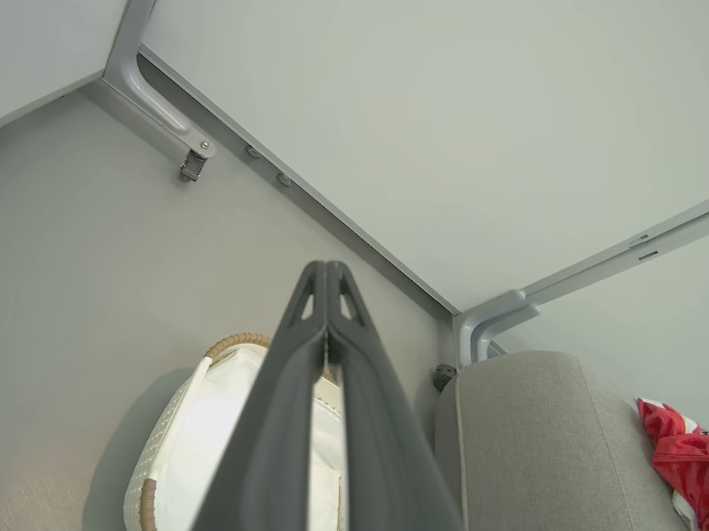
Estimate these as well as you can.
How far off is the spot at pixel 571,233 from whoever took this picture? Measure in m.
0.827 m
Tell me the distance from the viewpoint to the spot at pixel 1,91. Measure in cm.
38.8 cm
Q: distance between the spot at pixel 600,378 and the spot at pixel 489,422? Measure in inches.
7.9 in
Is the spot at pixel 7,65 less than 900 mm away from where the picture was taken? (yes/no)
yes
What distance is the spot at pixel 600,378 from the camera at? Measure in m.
0.653 m
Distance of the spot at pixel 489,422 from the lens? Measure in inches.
25.9 in
